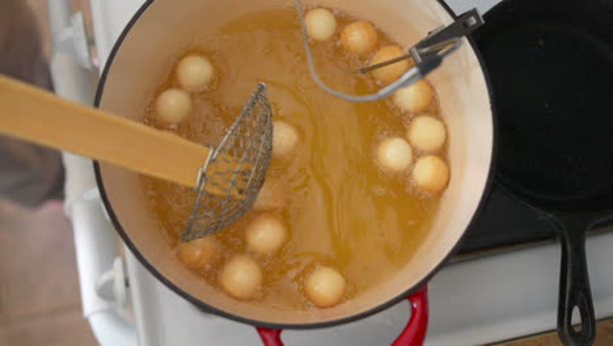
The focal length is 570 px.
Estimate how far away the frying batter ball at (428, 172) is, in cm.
59.7
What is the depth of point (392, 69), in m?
0.617
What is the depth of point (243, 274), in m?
0.559
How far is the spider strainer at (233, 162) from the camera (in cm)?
54.4
